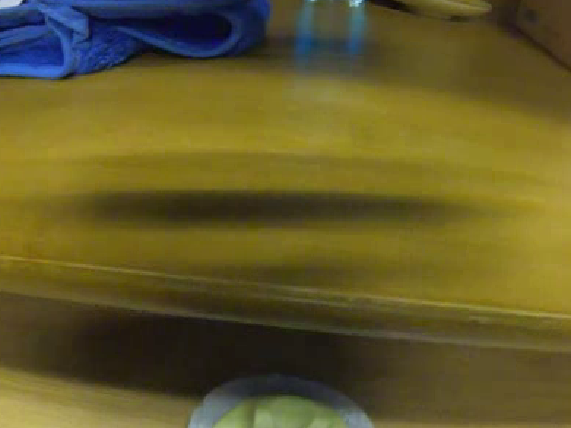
Q1. The point at [364, 225] — depth? No need to be exact. Say it as you would aloud.
A1. One hundred seven millimetres

Q2. What depth does the camera see the point at [173, 211] at? No need to be exact. Say it as you would aloud.
A2. One hundred six millimetres

Q3. Compute the depth of the point at [224, 314] in camera coordinates. No need to be exact. Say it as you would aloud.
A3. Ninety-two millimetres

Q4. Figure out whether the point at [432, 354] or the point at [557, 196] is nearer the camera.
A4. The point at [557, 196]

